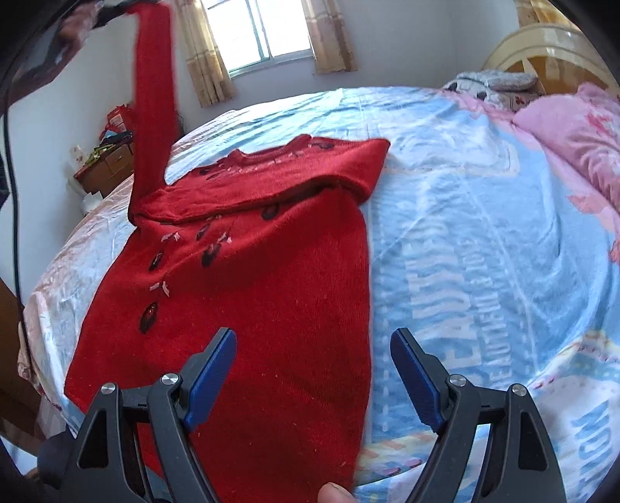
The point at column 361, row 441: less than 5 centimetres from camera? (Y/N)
N
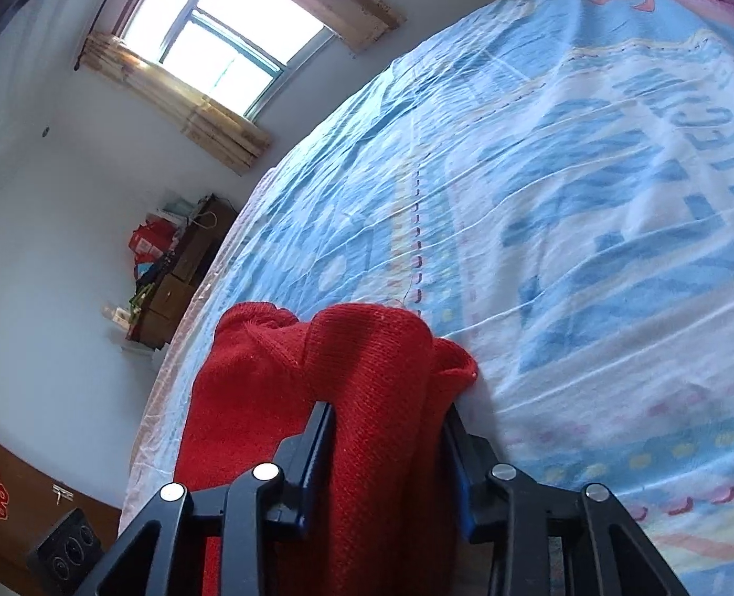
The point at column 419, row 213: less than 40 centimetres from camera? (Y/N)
Y
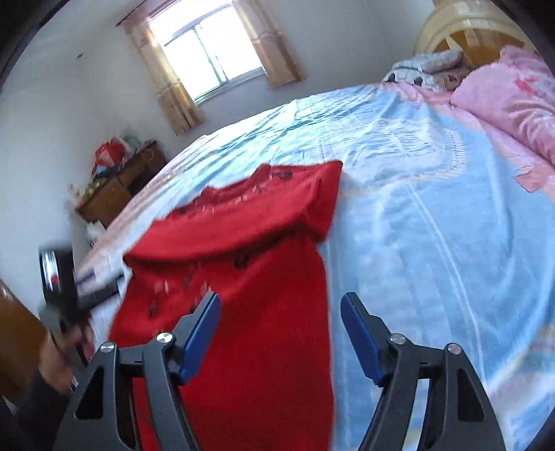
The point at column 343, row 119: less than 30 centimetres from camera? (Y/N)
N
